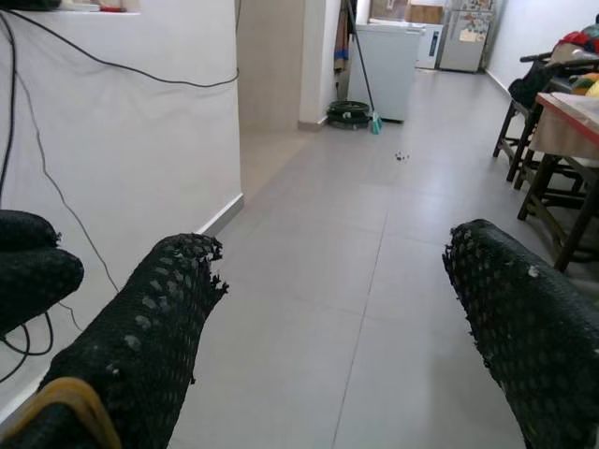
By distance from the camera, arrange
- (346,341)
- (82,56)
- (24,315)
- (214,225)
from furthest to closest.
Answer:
(214,225), (346,341), (82,56), (24,315)

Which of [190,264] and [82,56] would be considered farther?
[82,56]

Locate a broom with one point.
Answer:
(376, 123)

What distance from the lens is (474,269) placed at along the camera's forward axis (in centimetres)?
9.1

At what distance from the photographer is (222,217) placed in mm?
1592

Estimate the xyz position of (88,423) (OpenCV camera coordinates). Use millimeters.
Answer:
(-46, 44, 83)

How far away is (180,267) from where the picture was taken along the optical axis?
0.302 feet

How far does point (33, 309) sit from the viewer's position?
0.129 m

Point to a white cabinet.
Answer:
(388,56)

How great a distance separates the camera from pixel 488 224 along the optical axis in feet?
0.322

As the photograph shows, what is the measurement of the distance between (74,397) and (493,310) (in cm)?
9.4

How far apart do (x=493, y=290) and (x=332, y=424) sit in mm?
980

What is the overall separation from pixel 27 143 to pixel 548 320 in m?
0.901

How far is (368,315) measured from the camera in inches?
48.99

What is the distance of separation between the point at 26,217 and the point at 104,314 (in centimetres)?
8.6

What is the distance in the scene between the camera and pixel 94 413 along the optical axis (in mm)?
84

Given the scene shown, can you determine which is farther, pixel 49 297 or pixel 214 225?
pixel 214 225

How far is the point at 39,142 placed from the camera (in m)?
0.767

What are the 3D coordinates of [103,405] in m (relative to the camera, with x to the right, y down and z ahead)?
(-0.045, 0.042, 0.086)
